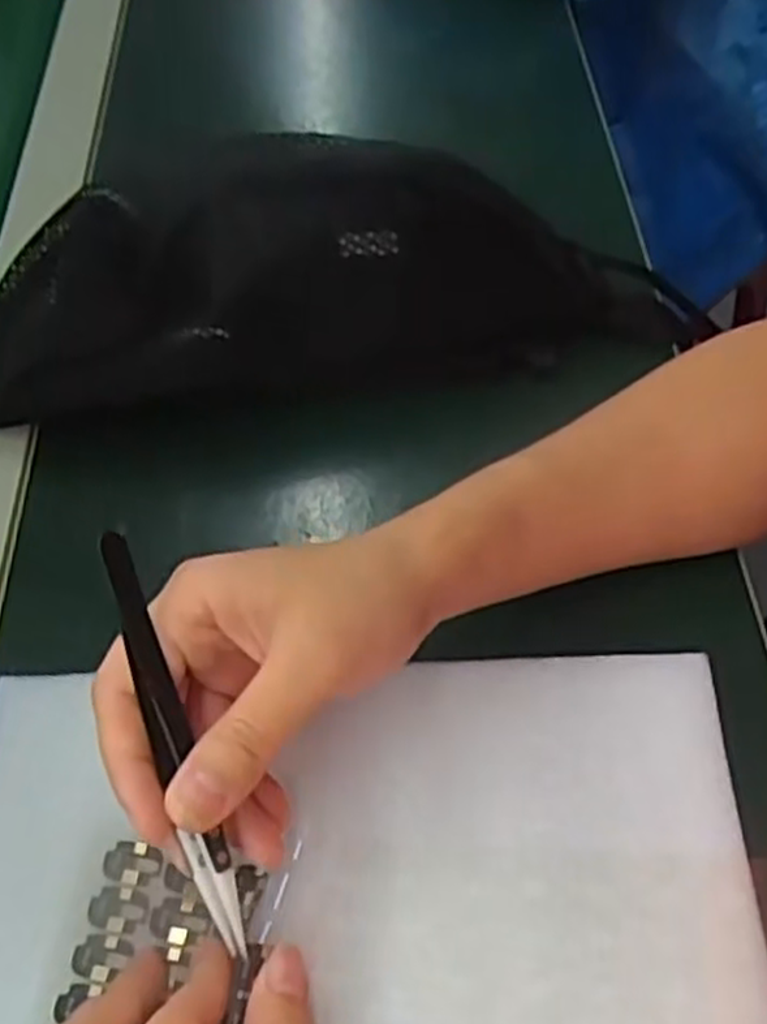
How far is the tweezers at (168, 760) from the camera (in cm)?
28.3
